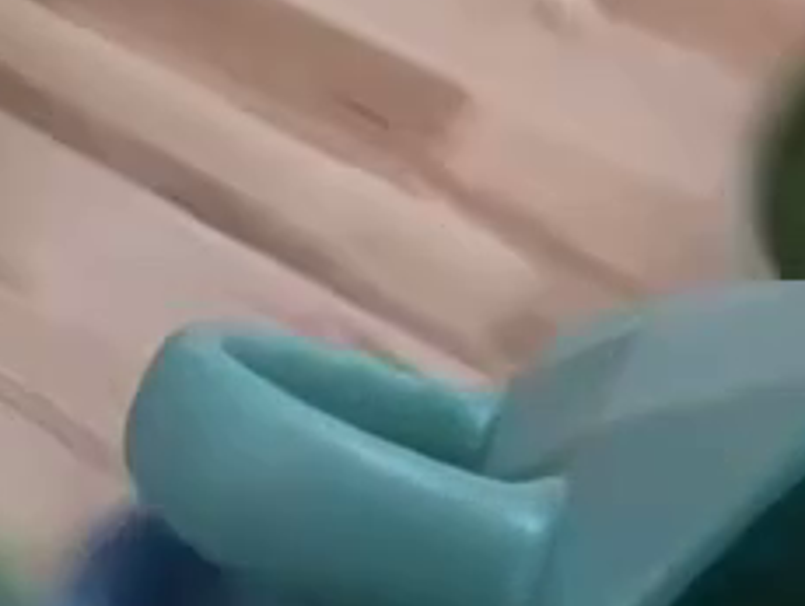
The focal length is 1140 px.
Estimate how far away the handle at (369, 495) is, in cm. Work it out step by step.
Physical size ≈ 3.8 cm
Endpoints: (129, 415), (538, 552)
Size in the image = sqrt((538 - 129)^2 + (552 - 415)^2) = 431 px
Depth = focal length * physical size / size in the image = 1140 * 3.8 / 431 = 10.1 cm
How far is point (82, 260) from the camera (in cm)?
43.8
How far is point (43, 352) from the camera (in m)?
0.44
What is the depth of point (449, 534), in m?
0.09
